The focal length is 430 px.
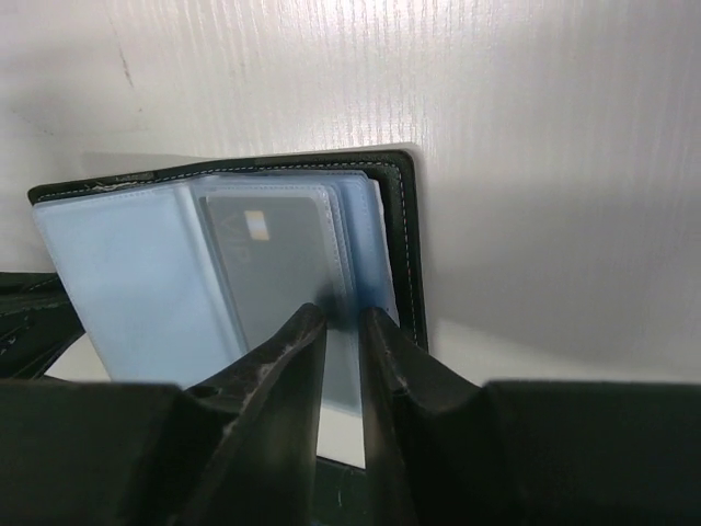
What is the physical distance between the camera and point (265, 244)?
0.493ft

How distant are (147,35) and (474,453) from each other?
17.1 centimetres

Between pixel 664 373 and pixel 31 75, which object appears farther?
pixel 31 75

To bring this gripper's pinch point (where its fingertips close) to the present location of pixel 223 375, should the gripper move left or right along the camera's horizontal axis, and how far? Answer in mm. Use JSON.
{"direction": "left", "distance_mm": 21}

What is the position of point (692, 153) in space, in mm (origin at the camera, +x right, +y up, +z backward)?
(85, 26, -105)

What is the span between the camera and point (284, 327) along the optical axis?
11.5 centimetres

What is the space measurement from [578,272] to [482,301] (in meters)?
0.03

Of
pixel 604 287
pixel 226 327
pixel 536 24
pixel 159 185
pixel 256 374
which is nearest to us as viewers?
pixel 256 374

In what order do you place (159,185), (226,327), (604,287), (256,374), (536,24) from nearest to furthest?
(256,374) → (536,24) → (604,287) → (159,185) → (226,327)

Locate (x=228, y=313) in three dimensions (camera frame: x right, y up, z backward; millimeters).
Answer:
(-49, -22, -176)

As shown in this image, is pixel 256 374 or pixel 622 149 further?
pixel 622 149

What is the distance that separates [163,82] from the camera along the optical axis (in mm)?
156

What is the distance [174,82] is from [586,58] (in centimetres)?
13.2

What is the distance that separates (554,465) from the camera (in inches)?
1.15

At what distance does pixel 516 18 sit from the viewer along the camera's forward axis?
0.11 m

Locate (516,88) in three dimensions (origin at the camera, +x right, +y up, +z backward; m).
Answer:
(0.045, 0.046, -0.114)

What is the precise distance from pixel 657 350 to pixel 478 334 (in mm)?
54

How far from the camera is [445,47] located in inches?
4.56

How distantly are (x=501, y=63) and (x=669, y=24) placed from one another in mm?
36

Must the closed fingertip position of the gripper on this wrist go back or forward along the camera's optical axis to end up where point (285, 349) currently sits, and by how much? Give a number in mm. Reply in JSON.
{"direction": "back", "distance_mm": 53}

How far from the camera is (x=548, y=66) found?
0.11 meters

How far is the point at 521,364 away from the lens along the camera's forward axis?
0.15 meters

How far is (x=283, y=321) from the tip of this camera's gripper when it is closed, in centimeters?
2.9

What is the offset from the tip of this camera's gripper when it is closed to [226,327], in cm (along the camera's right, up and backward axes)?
(-4.8, -1.0, -3.1)

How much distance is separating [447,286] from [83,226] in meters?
0.14

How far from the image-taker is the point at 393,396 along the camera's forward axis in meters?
0.07

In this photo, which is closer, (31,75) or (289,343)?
(289,343)
